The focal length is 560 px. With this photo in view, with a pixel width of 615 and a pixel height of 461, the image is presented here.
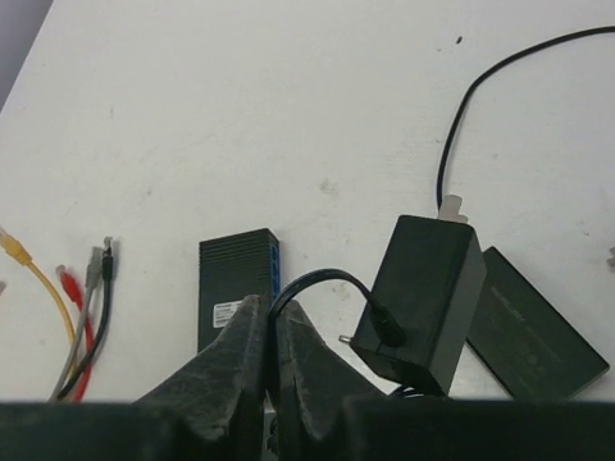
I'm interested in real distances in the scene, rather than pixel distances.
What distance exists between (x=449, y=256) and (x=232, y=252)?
29.1 centimetres

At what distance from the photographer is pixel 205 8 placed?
0.65 m

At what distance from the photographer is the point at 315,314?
455mm

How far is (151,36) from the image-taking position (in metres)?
0.66

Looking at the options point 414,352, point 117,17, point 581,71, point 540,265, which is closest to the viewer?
point 414,352

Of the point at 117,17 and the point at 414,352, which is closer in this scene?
the point at 414,352

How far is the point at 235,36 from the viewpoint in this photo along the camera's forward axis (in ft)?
2.01

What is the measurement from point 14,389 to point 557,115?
1.810 feet

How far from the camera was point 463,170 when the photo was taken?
461mm

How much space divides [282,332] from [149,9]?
2.204 ft

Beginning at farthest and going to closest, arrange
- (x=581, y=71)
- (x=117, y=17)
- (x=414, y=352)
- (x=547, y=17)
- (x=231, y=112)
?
1. (x=117, y=17)
2. (x=231, y=112)
3. (x=547, y=17)
4. (x=581, y=71)
5. (x=414, y=352)

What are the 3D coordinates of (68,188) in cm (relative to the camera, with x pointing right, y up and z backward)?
(-26.8, 4.7, -61.0)

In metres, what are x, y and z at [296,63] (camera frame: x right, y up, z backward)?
(-0.012, 0.170, -0.568)

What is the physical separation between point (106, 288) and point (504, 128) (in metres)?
0.39

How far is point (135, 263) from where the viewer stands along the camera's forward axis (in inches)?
21.15

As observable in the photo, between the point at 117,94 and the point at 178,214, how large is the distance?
202 mm

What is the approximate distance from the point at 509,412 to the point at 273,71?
1.874 ft

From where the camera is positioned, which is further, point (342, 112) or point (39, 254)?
point (39, 254)

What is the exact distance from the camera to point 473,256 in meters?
0.21

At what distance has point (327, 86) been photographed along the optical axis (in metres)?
0.54

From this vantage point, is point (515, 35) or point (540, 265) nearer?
point (540, 265)

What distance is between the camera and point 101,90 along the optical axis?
2.156 ft

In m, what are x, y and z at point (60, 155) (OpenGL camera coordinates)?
(-0.288, 0.088, -0.636)
